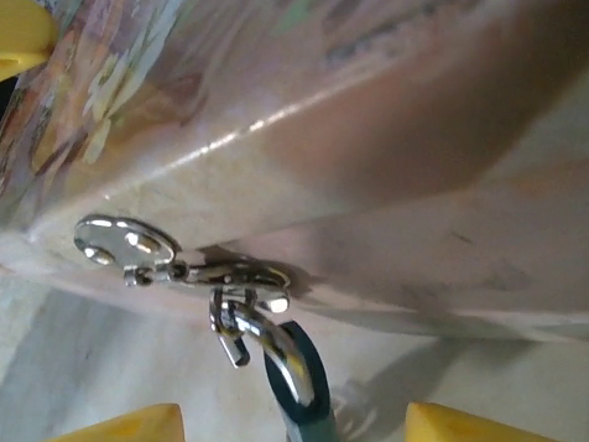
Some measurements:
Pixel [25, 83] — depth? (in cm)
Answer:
Close to 15.6 cm.
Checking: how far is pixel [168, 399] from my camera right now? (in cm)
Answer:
Approximately 18.3 cm.
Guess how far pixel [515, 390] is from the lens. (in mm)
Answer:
That's 97 mm.
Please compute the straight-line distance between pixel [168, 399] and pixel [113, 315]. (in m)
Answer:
They're about 0.082 m apart.
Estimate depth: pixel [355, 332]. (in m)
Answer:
Depth: 0.132 m.
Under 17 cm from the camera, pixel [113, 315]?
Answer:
No.
